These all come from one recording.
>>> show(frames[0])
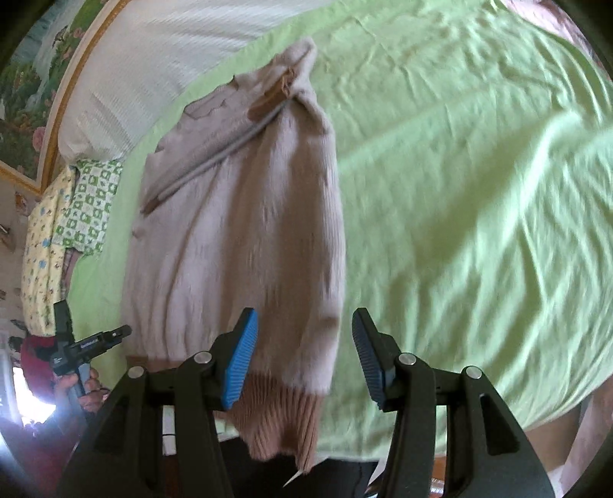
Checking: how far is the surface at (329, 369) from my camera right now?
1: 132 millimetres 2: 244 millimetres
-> 1: 132 millimetres
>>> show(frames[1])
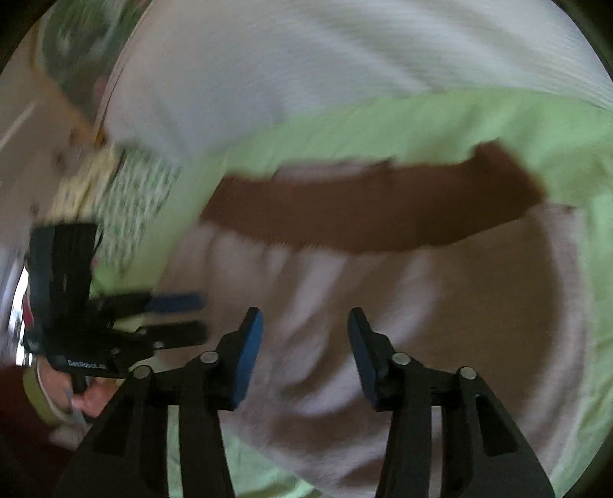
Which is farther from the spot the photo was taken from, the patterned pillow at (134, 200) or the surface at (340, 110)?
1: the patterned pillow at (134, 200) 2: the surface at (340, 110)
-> 1: the patterned pillow at (134, 200)
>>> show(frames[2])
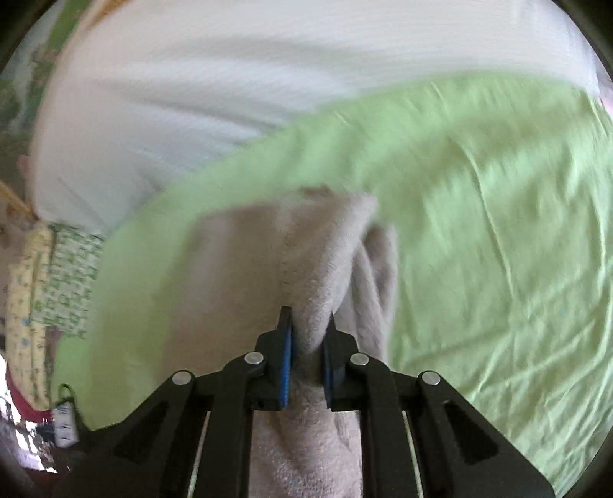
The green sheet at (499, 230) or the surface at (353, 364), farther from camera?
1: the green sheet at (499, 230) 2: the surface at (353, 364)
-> 1: the green sheet at (499, 230)
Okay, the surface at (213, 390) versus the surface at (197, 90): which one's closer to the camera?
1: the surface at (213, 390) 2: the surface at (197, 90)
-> 1: the surface at (213, 390)
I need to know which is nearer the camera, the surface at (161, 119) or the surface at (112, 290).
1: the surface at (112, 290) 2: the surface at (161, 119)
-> 2: the surface at (161, 119)
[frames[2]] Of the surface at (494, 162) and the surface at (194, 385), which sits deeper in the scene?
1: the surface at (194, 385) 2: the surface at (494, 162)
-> 2: the surface at (494, 162)
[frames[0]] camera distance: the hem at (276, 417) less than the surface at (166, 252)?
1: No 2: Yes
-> 2: Yes
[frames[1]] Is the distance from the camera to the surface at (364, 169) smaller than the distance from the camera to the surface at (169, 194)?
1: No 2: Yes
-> 2: Yes
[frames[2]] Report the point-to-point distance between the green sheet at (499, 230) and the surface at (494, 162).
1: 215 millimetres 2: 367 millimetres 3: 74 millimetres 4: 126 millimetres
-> 3: 74 millimetres
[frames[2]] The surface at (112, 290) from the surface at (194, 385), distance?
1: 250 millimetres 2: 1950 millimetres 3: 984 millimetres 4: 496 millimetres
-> 4: 496 millimetres
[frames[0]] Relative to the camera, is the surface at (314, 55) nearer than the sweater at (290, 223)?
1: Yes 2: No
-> 2: No
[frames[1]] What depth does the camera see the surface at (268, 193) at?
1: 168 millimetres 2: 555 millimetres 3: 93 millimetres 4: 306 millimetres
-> 4: 306 millimetres
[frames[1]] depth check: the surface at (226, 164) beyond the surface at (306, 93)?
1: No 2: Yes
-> 2: Yes
